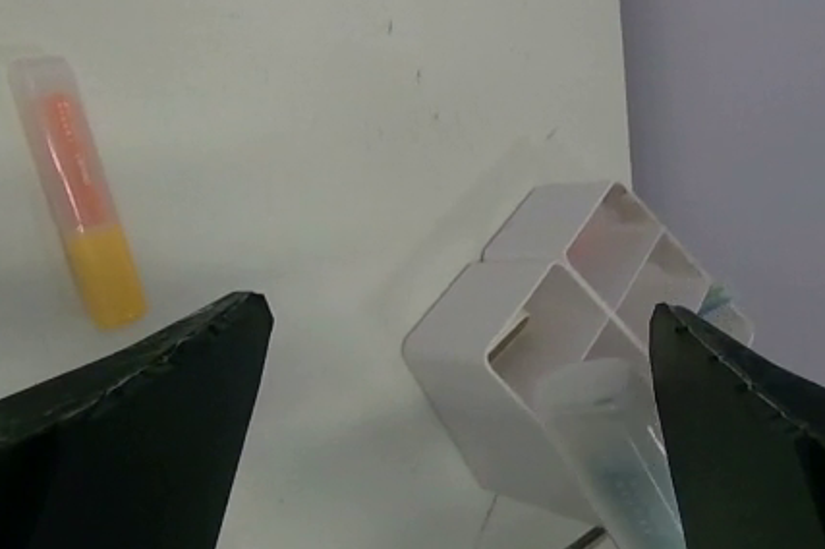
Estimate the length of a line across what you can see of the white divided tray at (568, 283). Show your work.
True span ≈ 21.6 cm
Edge pixels: (469, 466), (668, 234)
Span in the image = √((668 − 469)² + (466 − 234)²) = 306 px
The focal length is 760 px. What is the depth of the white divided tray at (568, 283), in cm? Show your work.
Distance = focal length × true span / span in the image = 760 × 21.6 / 306 = 53.6 cm
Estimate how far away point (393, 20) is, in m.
0.47
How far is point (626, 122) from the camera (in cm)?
69.4
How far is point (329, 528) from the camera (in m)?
0.43
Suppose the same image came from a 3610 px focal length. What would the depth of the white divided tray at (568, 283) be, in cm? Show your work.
Distance = focal length × true span / span in the image = 3610 × 21.6 / 306 = 254.8 cm
